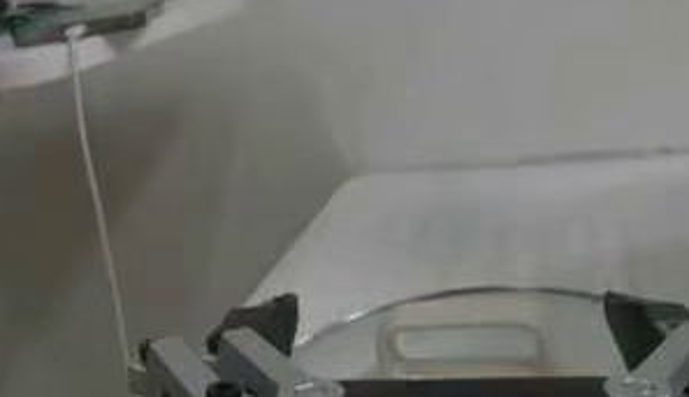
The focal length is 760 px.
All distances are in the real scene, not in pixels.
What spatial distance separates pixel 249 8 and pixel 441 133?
0.240 m

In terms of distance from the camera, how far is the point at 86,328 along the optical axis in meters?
1.010

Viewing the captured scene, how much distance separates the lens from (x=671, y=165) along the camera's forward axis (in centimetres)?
68.1

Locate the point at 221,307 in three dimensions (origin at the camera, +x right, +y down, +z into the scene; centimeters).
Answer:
(-14.4, 12.8, 94.4)

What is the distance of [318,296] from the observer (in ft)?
1.852

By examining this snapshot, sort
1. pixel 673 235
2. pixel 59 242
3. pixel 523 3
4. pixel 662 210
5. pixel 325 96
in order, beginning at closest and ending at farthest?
1. pixel 673 235
2. pixel 662 210
3. pixel 523 3
4. pixel 325 96
5. pixel 59 242

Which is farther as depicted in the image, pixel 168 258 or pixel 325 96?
pixel 168 258

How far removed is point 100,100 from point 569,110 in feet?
1.714

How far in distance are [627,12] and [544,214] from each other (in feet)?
0.716

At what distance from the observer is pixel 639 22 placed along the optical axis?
68.7 cm

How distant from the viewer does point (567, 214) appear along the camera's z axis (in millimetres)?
623

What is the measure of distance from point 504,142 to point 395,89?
12.5cm

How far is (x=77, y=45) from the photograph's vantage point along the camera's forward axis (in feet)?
1.479

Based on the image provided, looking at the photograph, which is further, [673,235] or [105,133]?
[105,133]

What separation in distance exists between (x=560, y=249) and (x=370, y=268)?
5.74 inches

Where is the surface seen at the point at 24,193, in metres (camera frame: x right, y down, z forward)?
(-0.385, -0.008, 0.962)

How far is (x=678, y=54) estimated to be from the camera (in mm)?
687

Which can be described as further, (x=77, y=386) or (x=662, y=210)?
(x=77, y=386)

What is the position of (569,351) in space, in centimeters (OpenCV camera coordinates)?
(13.2, 8.8, 44.3)

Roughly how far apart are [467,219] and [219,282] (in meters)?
0.383

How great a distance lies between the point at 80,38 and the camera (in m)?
0.456

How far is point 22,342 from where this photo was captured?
1049 mm

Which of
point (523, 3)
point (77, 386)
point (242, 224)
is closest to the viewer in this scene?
point (523, 3)
